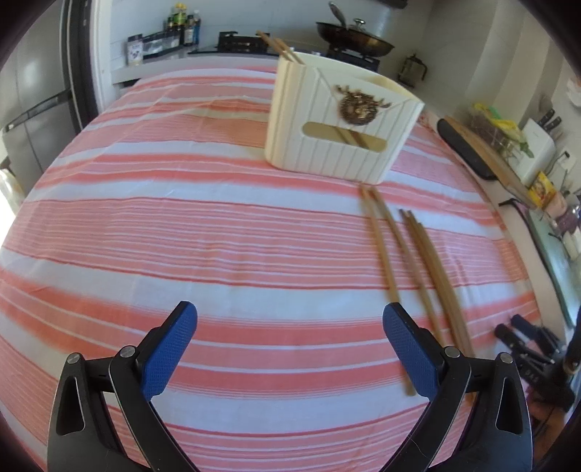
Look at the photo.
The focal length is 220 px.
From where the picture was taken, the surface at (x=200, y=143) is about 251 mm away.
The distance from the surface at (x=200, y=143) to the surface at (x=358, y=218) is 210 mm.
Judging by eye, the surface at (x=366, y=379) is 131 mm from the camera.
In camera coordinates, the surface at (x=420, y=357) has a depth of 65 mm.
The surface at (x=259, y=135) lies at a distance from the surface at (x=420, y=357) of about 302 mm.
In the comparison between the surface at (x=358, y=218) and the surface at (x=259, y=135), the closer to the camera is the surface at (x=358, y=218).
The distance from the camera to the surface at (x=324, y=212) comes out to 217 mm.
